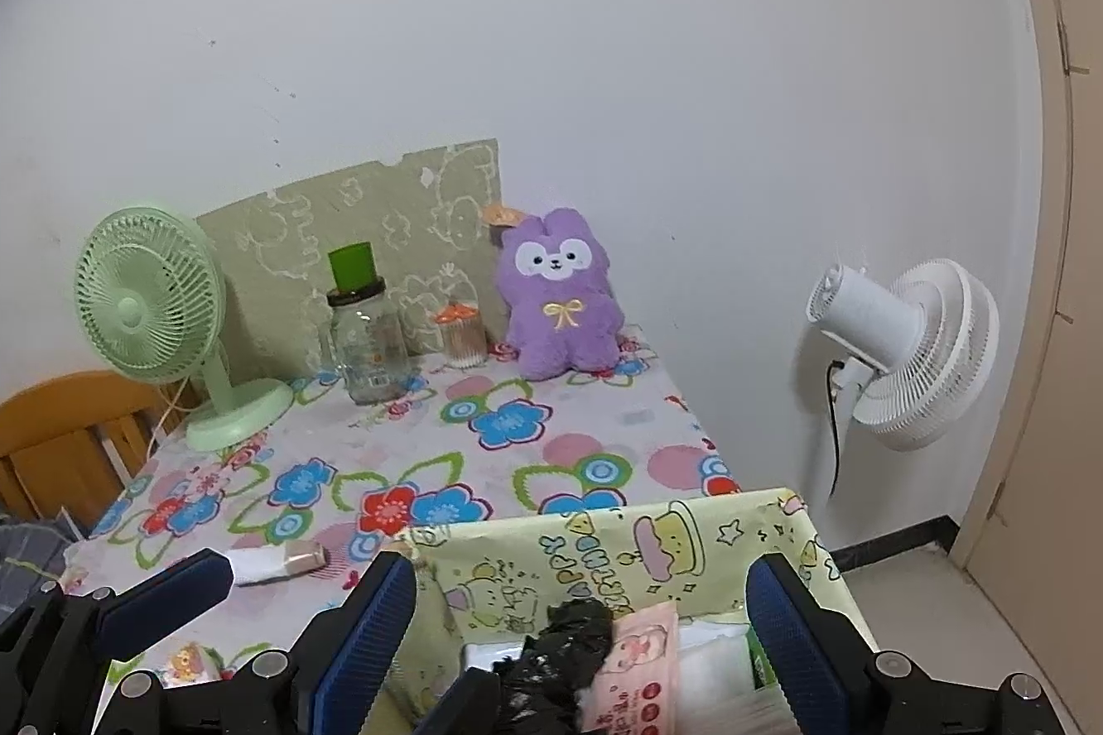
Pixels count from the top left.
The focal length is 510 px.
Question: What would you say the width of the purple plush rabbit at (567, 319) is? In millimetres, please.
Answer: 122 mm

Question: The purple plush rabbit at (567, 319) is how far from the camera? In millimetres, please.
Answer: 569 mm

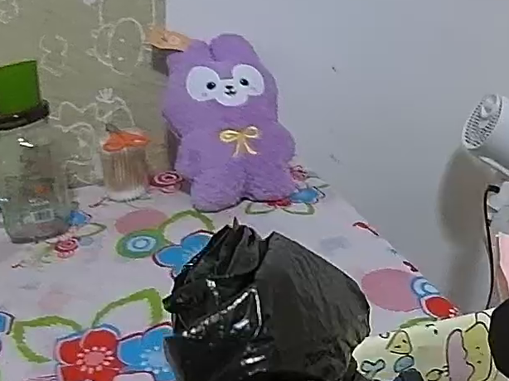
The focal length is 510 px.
Question: What would you say the width of the purple plush bunny at (219, 104) is? In millimetres, please.
Answer: 117 mm

Question: The purple plush bunny at (219, 104) is how far from the camera? In millimetres, please.
Answer: 546 mm

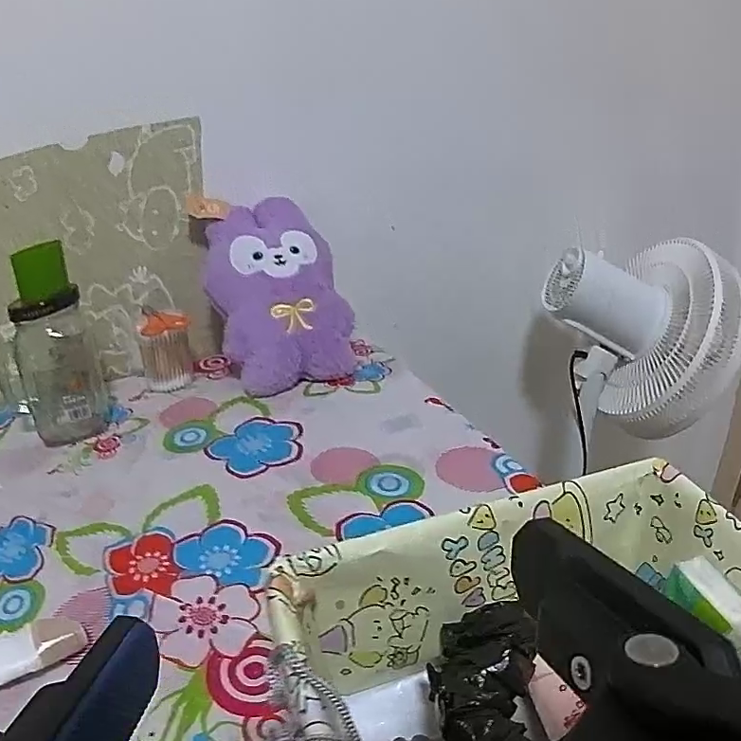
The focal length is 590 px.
Question: The yellow cartoon-print fabric bin at (362, 606) is how far from the camera? In millimetres, please.
Answer: 234 mm

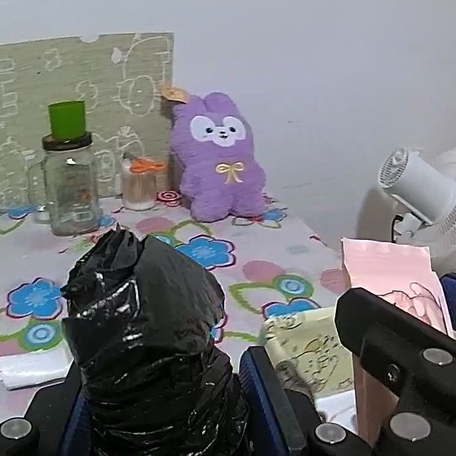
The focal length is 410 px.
Question: The purple plush bunny at (211, 139) is how far from the camera? In millimetres, please.
Answer: 610 mm

